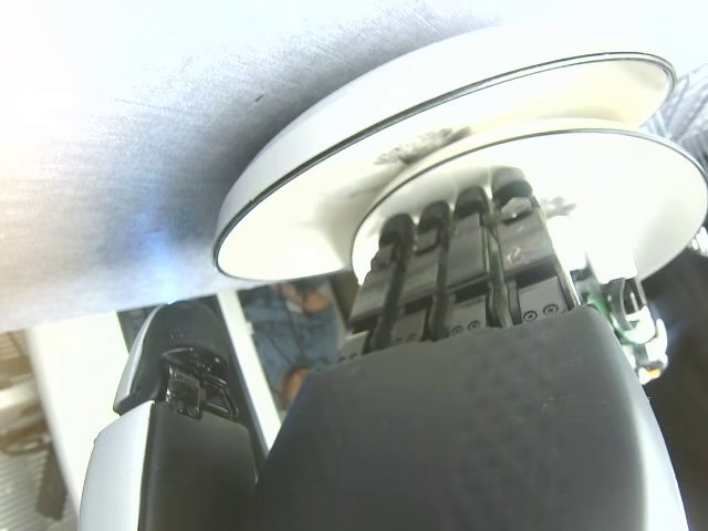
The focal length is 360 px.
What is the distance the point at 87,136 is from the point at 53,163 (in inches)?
0.56

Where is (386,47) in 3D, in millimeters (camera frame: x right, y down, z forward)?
(2, -67, 103)

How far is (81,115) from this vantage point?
0.278ft

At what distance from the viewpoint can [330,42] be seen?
3.70 inches

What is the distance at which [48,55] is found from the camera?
0.068m

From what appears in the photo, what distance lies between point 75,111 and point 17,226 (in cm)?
6.0

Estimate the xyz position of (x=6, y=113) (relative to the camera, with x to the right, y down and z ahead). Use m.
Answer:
(-0.080, -0.036, 0.076)

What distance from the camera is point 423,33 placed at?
4.08 inches

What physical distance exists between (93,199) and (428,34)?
117 millimetres

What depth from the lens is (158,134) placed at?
0.335ft

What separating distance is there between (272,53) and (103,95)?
0.040 meters

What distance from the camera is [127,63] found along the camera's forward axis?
3.03 inches

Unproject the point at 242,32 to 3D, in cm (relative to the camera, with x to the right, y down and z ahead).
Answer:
(-3.0, -5.6, 8.1)

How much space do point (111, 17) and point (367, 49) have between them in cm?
6.1

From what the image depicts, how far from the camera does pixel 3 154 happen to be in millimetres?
86

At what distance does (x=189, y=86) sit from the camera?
9.0 cm

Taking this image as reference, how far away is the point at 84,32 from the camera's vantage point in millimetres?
67
